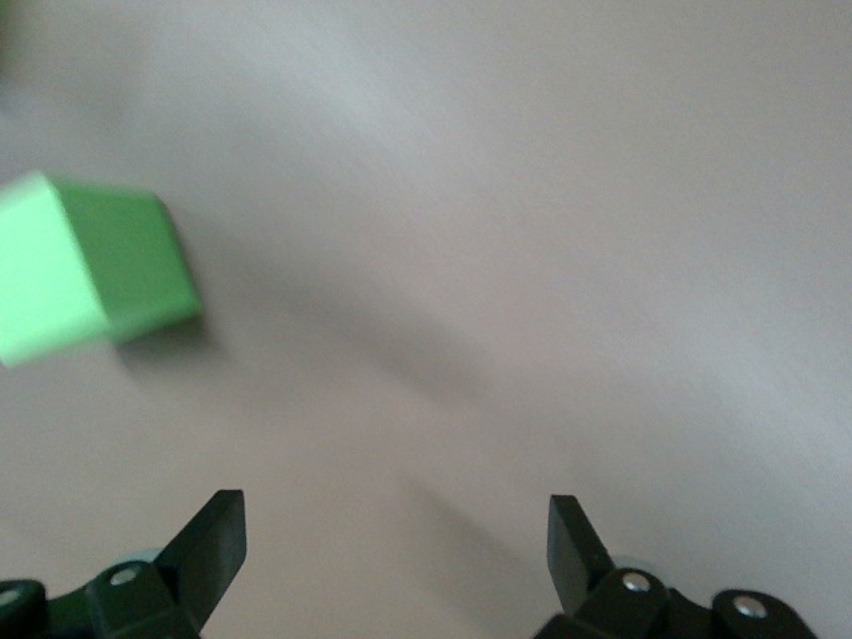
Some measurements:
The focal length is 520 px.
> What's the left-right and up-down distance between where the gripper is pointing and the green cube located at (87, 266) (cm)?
Left 12.3 cm, then up 8.2 cm.
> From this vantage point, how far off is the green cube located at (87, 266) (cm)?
19.8 cm.
